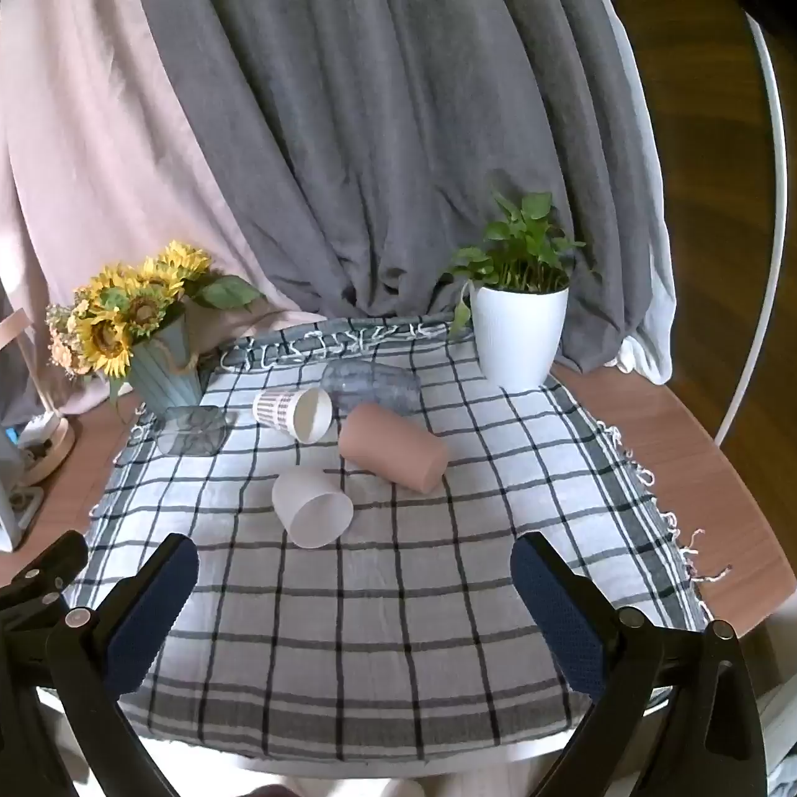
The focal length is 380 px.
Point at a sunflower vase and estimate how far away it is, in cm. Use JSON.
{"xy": [162, 366], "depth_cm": 52.1}
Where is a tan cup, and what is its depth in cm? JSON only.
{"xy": [393, 454], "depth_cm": 38.4}
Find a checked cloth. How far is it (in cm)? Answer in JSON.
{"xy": [379, 589], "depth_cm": 32.1}
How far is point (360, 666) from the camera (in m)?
0.27
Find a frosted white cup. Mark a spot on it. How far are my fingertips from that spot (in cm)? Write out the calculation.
Where the fingertips would meet: pixel (356, 530), depth ≈ 12.9 cm
Frosted white cup: pixel (312, 507), depth ≈ 34.0 cm
Forward = object depth - fingertip depth = 34.0 - 12.9 = 21.1 cm
Right of the fingertips ≈ -3.8 cm
Down from the fingertips ≈ 3.8 cm
Straight-line distance = √(forward² + right² + down²) = √(21.1² + (-3.8)² + 3.8²) = 21.8 cm
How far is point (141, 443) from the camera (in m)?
0.55
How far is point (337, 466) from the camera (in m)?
0.45
